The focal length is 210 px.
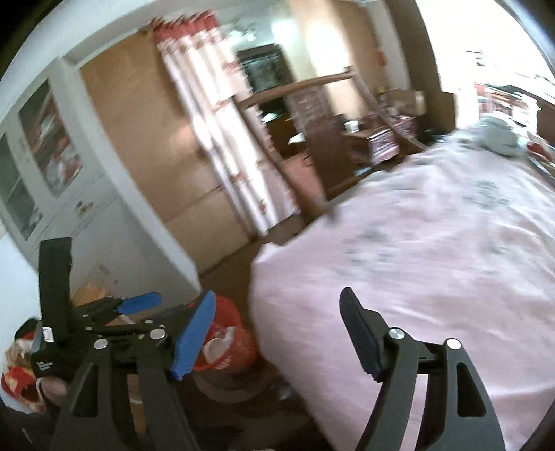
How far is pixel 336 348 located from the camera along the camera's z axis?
0.167 meters

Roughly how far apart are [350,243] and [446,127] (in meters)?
2.393

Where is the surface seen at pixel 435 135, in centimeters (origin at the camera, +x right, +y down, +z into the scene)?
(158.1, -100.8, 153.5)

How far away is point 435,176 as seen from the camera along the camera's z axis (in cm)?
28.2

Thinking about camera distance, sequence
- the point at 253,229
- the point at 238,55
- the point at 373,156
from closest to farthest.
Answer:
the point at 373,156 < the point at 253,229 < the point at 238,55

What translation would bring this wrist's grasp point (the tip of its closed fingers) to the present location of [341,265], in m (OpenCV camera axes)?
(0.070, -0.003, 0.105)

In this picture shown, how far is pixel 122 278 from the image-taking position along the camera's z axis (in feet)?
3.355

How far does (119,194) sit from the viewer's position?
0.848 meters

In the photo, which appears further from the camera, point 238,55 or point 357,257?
point 238,55

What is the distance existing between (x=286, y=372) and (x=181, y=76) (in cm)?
156.1

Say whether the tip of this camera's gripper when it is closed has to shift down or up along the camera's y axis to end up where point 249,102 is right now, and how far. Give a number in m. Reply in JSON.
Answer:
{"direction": "up", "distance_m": 0.461}

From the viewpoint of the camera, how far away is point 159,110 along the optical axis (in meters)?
1.068

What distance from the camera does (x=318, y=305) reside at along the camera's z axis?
0.204m

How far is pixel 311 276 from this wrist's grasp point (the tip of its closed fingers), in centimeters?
11.2

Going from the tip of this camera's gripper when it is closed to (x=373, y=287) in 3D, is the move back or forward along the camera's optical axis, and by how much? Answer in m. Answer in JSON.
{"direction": "forward", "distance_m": 0.074}

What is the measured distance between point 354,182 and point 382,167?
1008 millimetres

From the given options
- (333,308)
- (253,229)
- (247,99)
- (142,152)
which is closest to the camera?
(333,308)

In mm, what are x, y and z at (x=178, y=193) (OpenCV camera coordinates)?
(-717, -307, 1399)

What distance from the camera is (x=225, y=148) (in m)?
1.391

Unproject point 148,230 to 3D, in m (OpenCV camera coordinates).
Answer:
(-0.725, -0.031, 1.032)

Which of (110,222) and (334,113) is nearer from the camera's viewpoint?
(334,113)

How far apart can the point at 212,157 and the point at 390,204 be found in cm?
137.2

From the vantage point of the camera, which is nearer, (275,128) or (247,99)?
(247,99)

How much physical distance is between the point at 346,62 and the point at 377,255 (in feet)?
7.021

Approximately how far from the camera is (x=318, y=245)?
26.6 cm

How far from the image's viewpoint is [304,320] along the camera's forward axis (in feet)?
0.649

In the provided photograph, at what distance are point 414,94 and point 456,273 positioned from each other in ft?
7.341
